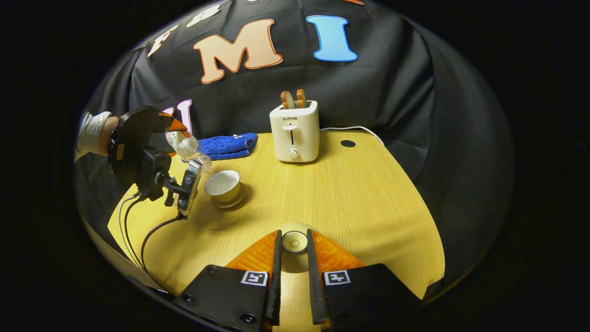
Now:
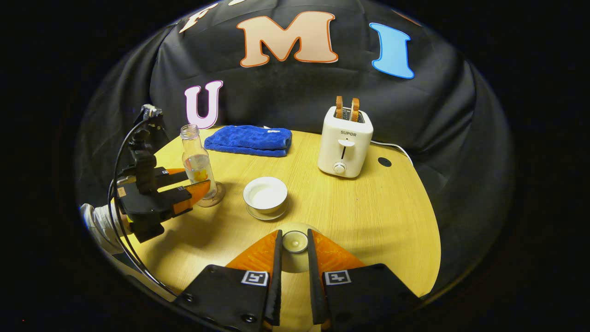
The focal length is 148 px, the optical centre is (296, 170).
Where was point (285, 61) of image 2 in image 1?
[238, 71]
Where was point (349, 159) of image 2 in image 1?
[300, 143]
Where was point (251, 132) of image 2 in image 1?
[220, 141]
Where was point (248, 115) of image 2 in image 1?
[219, 127]
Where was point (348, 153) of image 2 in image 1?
[297, 138]
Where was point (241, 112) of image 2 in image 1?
[212, 126]
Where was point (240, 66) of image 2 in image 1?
[202, 83]
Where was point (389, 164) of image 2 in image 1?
[353, 144]
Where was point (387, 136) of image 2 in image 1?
[348, 120]
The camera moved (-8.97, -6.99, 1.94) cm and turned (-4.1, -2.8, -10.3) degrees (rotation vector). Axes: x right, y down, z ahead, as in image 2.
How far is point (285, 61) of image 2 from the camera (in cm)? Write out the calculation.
In image 1: (238, 71)
Lens distortion: too large to triangulate
Depth by eye ≈ 41.8 cm
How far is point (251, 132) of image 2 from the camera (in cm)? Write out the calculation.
In image 1: (220, 141)
Lens distortion: too large to triangulate
Depth by eye ≈ 57.5 cm
